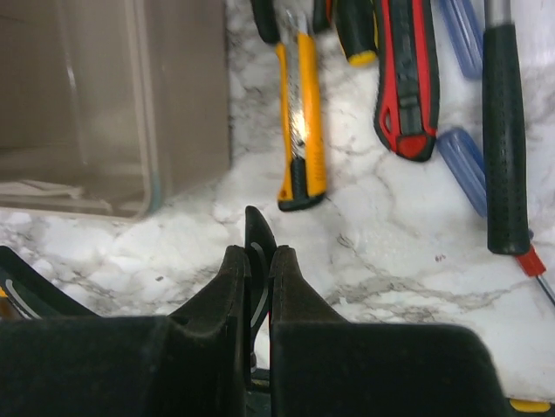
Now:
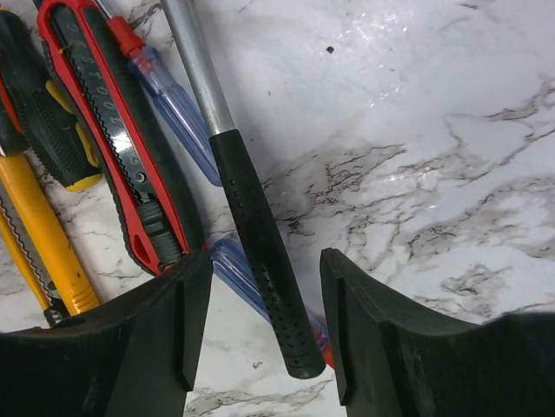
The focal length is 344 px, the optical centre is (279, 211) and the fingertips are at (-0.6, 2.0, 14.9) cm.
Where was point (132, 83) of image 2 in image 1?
out of view
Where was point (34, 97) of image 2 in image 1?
out of view
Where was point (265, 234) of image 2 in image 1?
[515, 113]
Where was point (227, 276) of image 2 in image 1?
[452, 157]
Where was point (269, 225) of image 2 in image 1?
[519, 106]
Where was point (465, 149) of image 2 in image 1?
out of view
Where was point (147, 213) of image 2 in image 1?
[404, 89]
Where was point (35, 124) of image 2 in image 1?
[350, 5]
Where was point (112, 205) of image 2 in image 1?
[366, 89]
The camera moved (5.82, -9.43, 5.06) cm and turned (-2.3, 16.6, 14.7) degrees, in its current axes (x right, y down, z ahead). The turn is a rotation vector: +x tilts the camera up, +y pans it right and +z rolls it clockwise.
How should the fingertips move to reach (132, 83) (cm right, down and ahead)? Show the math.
Same point in image 1: out of view, so can't triangulate
Depth ≈ 15.4 cm
Right of the camera = (x − centre x) × depth ÷ focal length = (132 − 279) × 15.4 ÷ 344 = -6.6 cm
Down from the camera = (y − centre y) × depth ÷ focal length = (83 − 211) × 15.4 ÷ 344 = -5.7 cm
Offset = (right, down, depth) − fingertips = (-6.6, -5.7, 15.4) − (-0.6, 2.0, 14.9) = (-6.0, -7.7, 0.5) cm
Between the fingers? no
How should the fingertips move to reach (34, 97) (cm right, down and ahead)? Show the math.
Same point in image 1: out of view, so can't triangulate
Depth ≈ 15.1 cm
Right of the camera ≈ -11.0 cm
Down from the camera ≈ -5.1 cm
Offset = (right, down, depth) − fingertips = (-11.0, -5.1, 15.1) − (-0.6, 2.0, 14.9) = (-10.4, -7.1, 0.2) cm
Between the fingers? no
